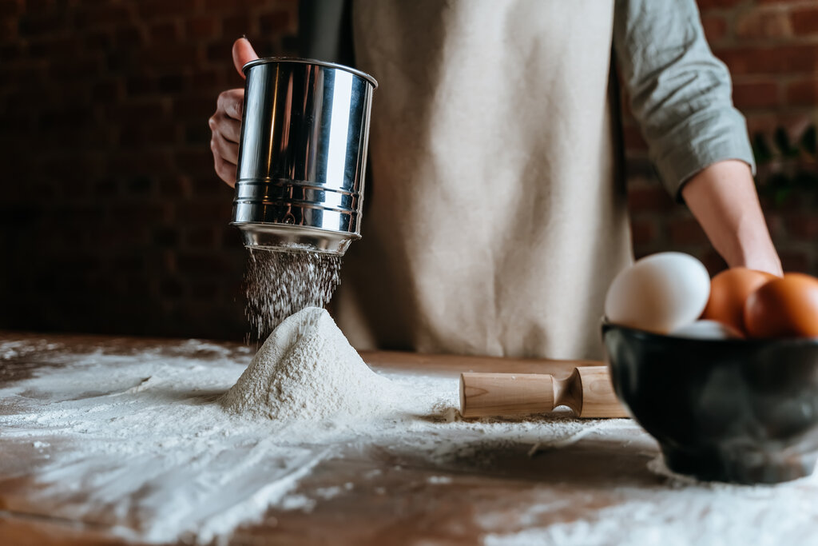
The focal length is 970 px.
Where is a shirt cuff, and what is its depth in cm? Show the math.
Pixel: (702, 147)
Endpoints: (657, 171), (746, 123)
Apparent size = √((746 - 657)² + (171 - 123)²) = 101 px
Actual size ≈ 10.9 cm
Distance = focal length × actual size / apparent size = 970 × 10.9 / 101 = 104.7 cm
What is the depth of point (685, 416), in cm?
57.1
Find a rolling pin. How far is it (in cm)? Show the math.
Pixel: (540, 394)
Endpoints: (462, 394), (613, 394)
Apparent size = 613 - 462 = 151 px
Actual size ≈ 11.4 cm
Distance = focal length × actual size / apparent size = 970 × 11.4 / 151 = 73.2 cm
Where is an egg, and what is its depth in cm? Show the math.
Pixel: (658, 293)
Endpoints: (605, 308), (709, 278)
Apparent size = √((709 - 605)² + (308 - 278)²) = 108 px
Actual size ≈ 6.6 cm
Distance = focal length × actual size / apparent size = 970 × 6.6 / 108 = 59.3 cm
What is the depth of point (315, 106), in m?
0.743
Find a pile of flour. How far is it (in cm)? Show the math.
Pixel: (310, 376)
Endpoints: (243, 374), (397, 387)
Apparent size = √((397 - 243)² + (387 - 374)²) = 155 px
Actual size ≈ 12.1 cm
Distance = focal length × actual size / apparent size = 970 × 12.1 / 155 = 75.7 cm
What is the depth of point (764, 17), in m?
1.509
